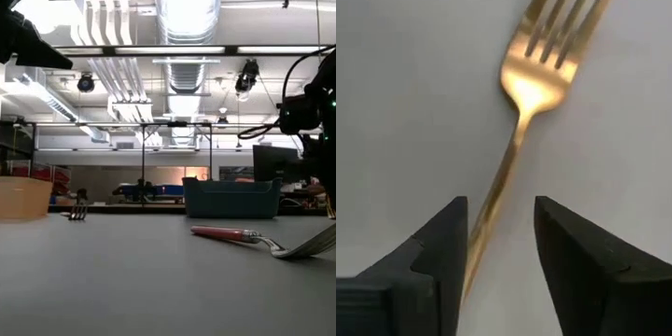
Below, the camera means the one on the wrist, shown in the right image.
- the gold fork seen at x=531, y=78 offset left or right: 0.9 cm right.
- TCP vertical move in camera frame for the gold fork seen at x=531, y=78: Up.
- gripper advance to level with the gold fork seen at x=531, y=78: 2.3 cm.
